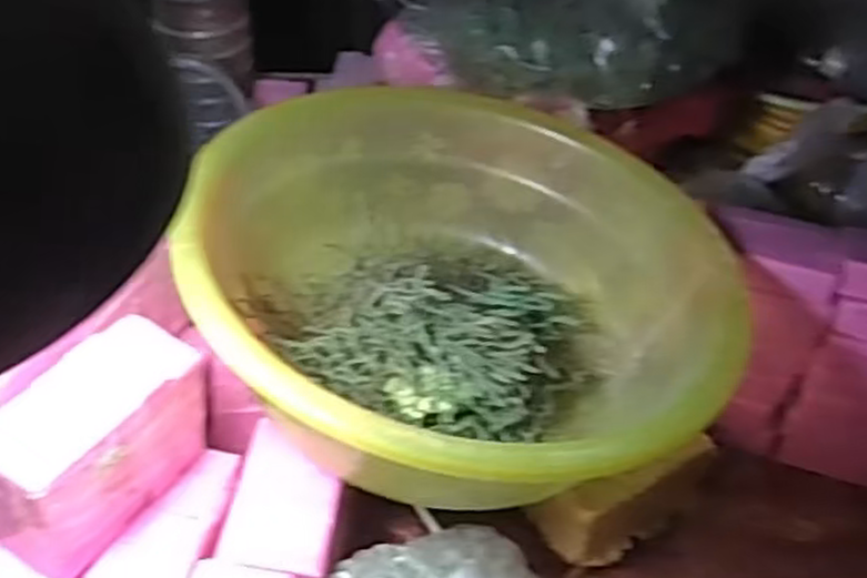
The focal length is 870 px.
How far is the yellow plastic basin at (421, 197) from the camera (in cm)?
43.8
